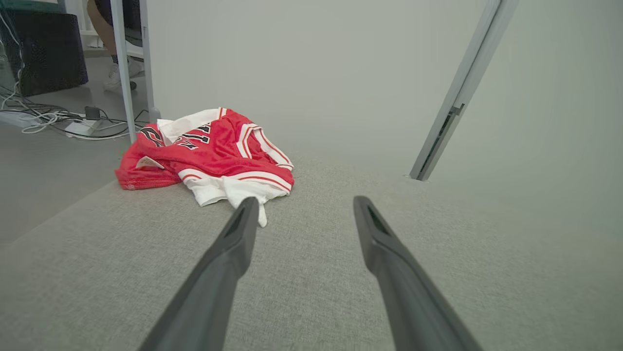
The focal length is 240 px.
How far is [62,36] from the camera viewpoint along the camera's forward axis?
1.326 metres

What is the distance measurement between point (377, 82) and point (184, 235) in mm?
686

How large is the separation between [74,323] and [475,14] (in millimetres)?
923

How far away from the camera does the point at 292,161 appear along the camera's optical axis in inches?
17.62

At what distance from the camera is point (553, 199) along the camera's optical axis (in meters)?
0.783

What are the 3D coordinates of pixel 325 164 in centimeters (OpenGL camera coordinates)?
(2.8, 4.3, -45.7)

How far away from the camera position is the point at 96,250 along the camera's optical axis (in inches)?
8.44

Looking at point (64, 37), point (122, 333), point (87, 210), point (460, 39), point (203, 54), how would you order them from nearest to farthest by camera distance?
point (122, 333)
point (87, 210)
point (460, 39)
point (203, 54)
point (64, 37)

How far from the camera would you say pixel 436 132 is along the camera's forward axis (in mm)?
766

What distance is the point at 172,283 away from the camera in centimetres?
20.0

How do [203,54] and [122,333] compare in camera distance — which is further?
[203,54]

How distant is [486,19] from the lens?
0.598 meters

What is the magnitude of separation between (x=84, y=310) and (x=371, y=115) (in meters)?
0.772

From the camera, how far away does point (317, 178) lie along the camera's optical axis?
15.77 inches

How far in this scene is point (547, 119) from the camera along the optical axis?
676mm

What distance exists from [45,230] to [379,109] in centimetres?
77.5

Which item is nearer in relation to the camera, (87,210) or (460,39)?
(87,210)

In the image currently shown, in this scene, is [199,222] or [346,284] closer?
[346,284]

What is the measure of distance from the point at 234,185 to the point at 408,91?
25.44 inches

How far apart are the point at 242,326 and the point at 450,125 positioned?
81.0cm

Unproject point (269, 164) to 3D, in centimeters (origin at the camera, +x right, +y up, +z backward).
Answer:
(-6.0, 3.3, -34.8)

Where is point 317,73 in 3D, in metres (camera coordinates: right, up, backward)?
(0.019, 0.352, -0.741)

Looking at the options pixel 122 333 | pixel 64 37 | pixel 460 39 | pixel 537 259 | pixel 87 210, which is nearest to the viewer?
pixel 122 333
